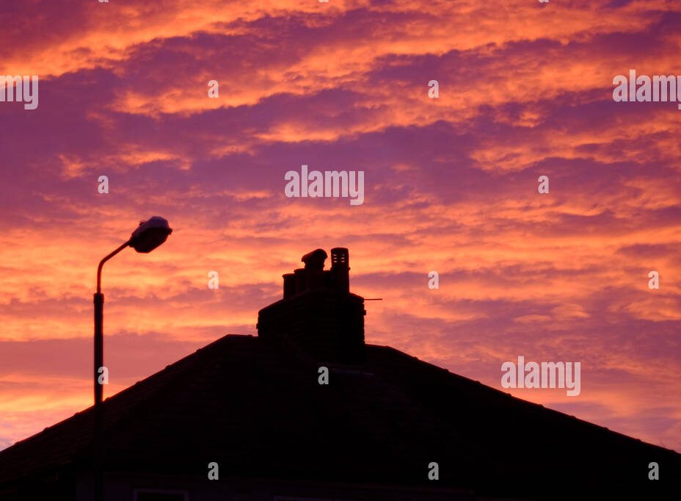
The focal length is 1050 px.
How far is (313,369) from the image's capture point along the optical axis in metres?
27.5

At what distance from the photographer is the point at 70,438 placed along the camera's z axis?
2631cm

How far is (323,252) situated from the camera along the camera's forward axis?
2903cm

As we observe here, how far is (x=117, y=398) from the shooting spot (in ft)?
89.9

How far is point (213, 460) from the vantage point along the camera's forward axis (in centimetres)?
2219

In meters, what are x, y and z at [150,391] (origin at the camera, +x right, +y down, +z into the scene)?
(-4.57, 3.39, 25.45)

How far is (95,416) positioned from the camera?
16017 mm

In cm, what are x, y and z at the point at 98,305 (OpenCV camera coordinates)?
(-375, 85, 1630)

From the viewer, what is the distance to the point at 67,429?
28.9 metres

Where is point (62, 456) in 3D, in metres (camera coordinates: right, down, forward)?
(-6.28, 4.64, 23.82)

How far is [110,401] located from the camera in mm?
27741

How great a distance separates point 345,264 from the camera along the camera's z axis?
29.2m
